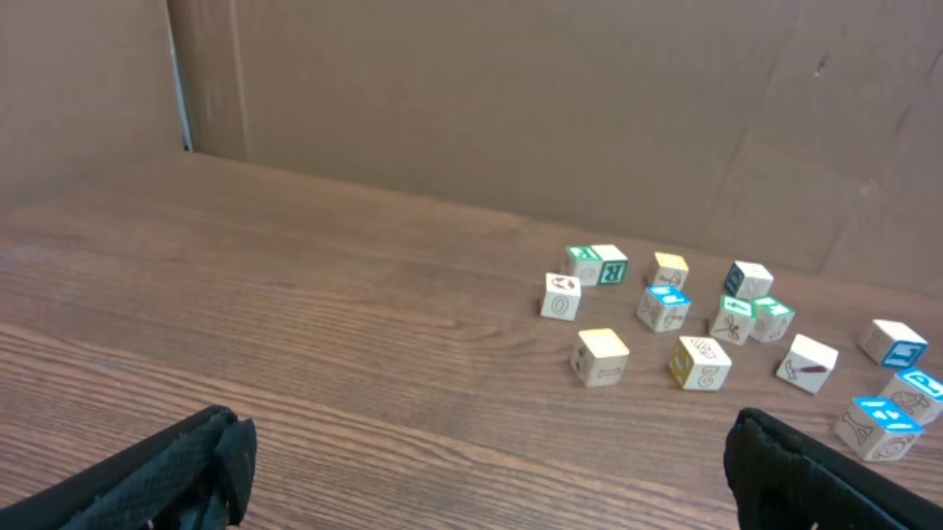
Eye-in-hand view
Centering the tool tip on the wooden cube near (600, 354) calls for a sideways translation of 9.3 cm to the right.
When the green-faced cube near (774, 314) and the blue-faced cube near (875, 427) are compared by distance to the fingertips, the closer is the blue-faced cube.
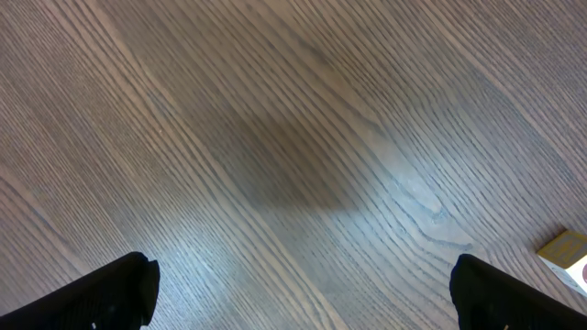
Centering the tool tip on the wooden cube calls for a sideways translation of 19.2 cm to the right.
